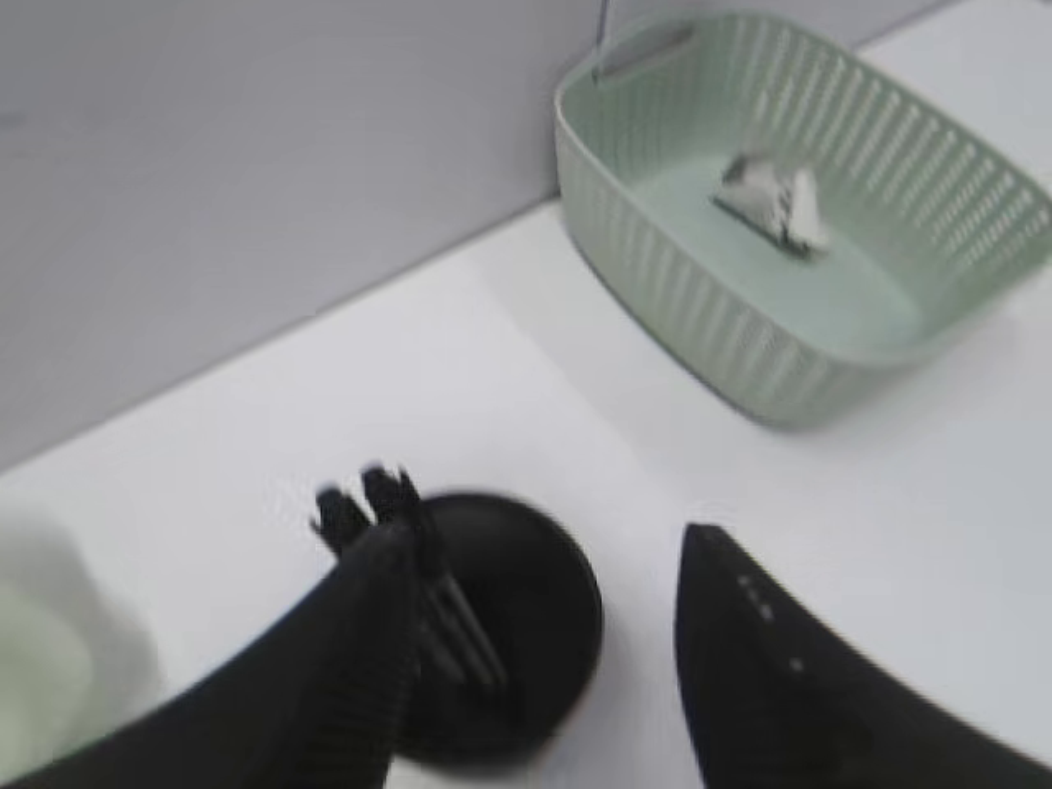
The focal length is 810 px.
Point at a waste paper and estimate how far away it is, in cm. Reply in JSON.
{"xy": [773, 198], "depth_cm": 43.6}
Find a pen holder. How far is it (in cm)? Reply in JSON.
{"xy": [495, 625], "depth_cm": 24.6}
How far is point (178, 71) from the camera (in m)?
0.280
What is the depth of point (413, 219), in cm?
40.6
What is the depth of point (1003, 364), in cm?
39.9
